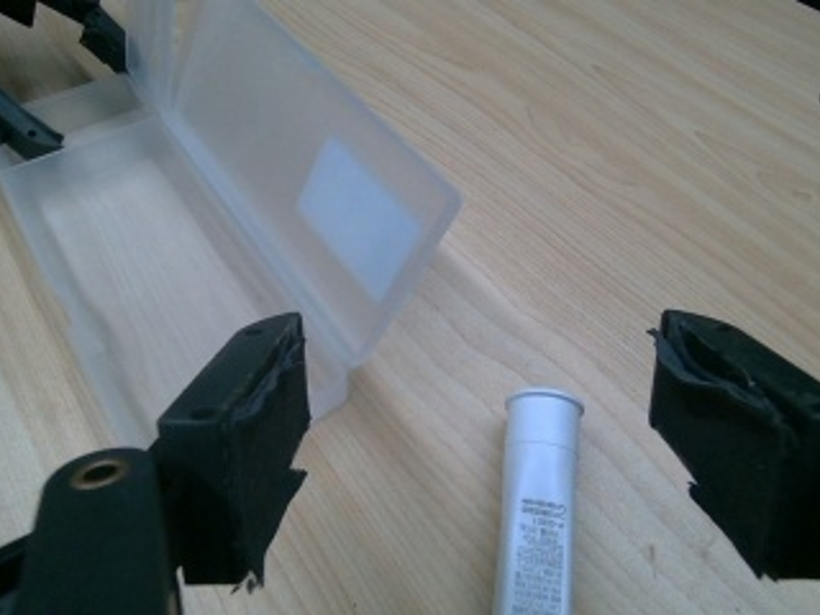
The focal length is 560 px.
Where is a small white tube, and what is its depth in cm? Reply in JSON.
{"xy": [539, 511], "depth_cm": 16.2}
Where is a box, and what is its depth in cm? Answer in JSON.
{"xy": [131, 242], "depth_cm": 24.1}
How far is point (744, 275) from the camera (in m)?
0.247
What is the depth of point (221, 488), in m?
0.066
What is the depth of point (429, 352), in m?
0.217
